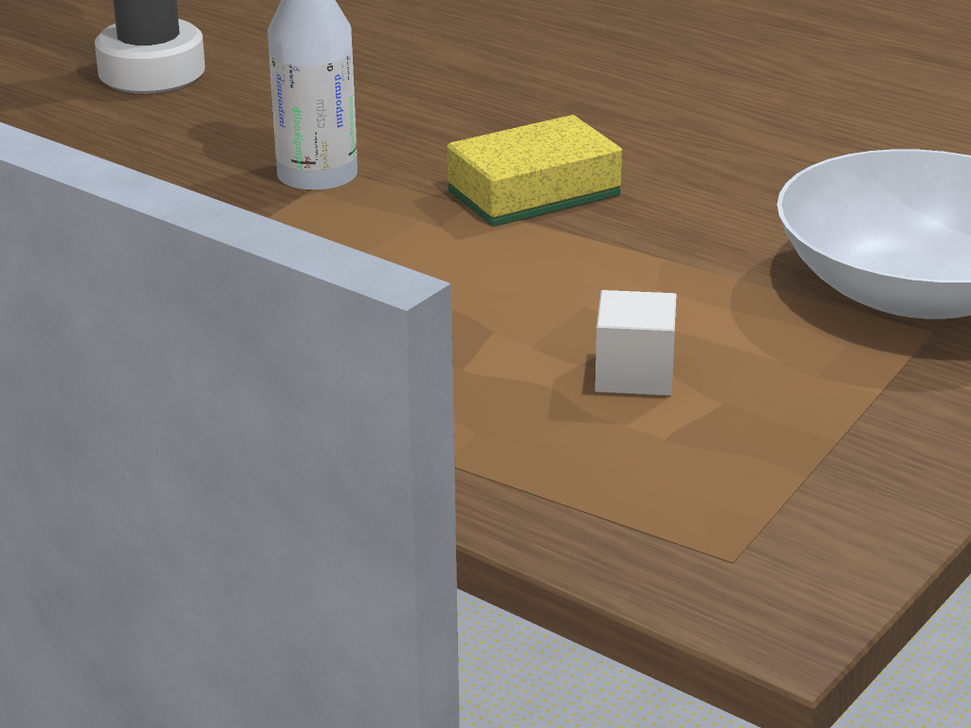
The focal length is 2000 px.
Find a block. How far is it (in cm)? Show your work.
Location: (635, 342)
Edge pixels: (632, 393), (637, 292)
Apparent size = sqrt((637 - 632)**2 + (393 - 292)**2) = 101 px
Physical size ~ 6.1 cm
Distance = focal length * physical size / apparent size = 2000 * 6.1 / 101 = 120.8 cm
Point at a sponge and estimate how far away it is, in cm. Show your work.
Location: (534, 170)
Edge pixels: (448, 190), (621, 150)
Apparent size = sqrt((621 - 448)**2 + (190 - 150)**2) = 178 px
Physical size ~ 12.6 cm
Distance = focal length * physical size / apparent size = 2000 * 12.6 / 178 = 141.6 cm
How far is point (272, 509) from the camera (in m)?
0.630
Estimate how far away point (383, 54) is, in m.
1.653
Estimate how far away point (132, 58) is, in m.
1.567
